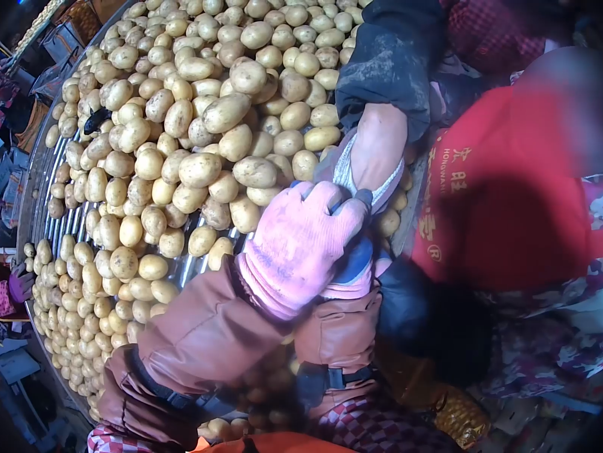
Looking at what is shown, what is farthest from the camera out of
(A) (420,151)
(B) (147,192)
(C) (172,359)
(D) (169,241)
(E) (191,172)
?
(A) (420,151)

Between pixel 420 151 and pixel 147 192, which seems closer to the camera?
pixel 147 192

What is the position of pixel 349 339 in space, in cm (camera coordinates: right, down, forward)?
(5.8, 13.9, 25.6)

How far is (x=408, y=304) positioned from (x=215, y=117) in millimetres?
365

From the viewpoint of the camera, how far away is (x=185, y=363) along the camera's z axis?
16.3 cm

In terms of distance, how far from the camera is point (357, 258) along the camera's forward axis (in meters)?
0.245

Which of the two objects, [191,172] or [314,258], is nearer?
[314,258]

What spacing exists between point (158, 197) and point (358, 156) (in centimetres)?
30.3

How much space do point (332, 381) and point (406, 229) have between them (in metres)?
0.270

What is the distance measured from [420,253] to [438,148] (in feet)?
0.561

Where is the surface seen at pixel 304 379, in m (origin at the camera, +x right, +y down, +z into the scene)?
(0.003, 0.190, 0.243)

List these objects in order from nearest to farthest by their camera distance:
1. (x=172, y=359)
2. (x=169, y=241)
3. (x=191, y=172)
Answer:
1. (x=172, y=359)
2. (x=191, y=172)
3. (x=169, y=241)

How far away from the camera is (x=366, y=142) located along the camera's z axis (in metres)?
0.211

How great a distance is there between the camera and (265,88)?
321 millimetres

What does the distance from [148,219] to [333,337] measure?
12.13 inches

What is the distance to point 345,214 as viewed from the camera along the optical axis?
18.4 cm

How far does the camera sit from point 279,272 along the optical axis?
18.0 centimetres

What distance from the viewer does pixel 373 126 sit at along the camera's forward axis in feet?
0.668

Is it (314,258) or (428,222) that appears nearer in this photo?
(314,258)

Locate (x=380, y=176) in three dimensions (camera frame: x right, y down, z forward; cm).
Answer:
(7.9, -4.9, 22.0)

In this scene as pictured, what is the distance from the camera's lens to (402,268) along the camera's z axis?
0.339 metres

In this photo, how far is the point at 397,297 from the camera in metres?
0.291

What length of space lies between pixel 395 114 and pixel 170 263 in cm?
41.9
